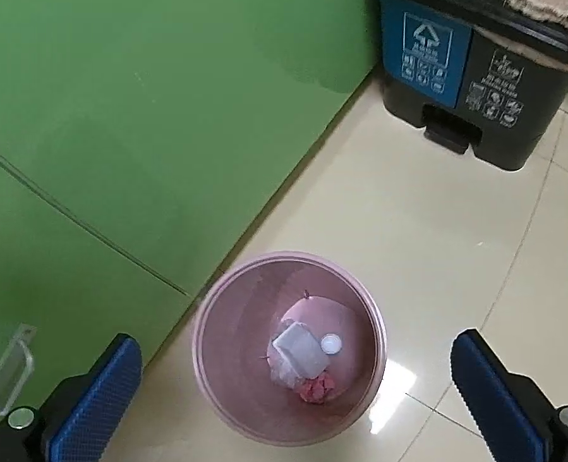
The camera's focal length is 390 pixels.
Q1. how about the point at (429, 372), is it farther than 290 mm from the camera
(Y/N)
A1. Y

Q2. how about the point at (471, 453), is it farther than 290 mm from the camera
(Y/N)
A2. Y

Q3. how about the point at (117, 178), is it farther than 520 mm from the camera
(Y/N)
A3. N

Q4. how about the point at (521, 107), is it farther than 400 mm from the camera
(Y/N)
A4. Y

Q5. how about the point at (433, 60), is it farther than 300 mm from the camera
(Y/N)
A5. Y

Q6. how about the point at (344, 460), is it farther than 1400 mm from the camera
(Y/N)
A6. N

